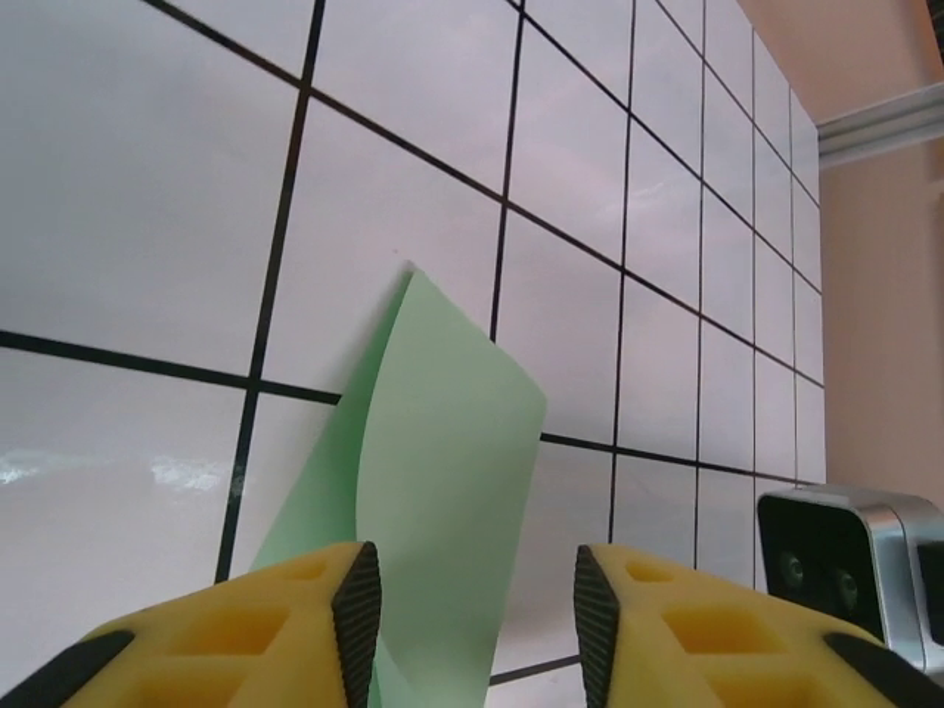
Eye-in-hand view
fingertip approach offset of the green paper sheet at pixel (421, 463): 11 cm
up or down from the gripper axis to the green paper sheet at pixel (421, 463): down
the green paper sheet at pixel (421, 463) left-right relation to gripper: left
